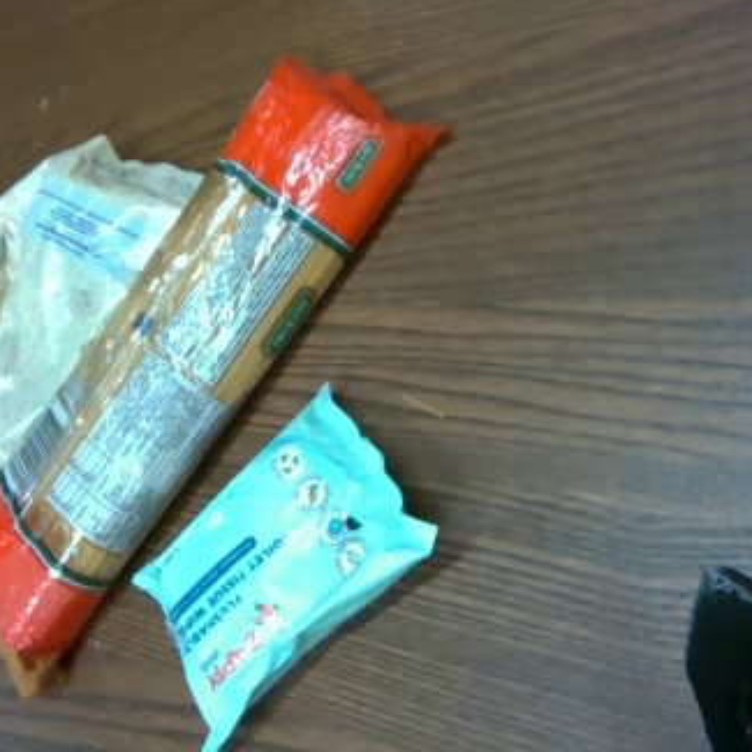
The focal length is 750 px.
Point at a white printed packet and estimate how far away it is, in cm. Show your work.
Location: (299, 542)
Endpoints: (181, 652), (382, 464)
Apparent size = sqrt((382 - 181)^2 + (652 - 464)^2) = 275 px
Real size ≈ 10.6 cm
Distance = focal length * real size / apparent size = 750 * 10.6 / 275 = 28.9 cm
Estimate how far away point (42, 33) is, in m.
0.532
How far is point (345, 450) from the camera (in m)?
0.282
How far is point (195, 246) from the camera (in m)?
0.336
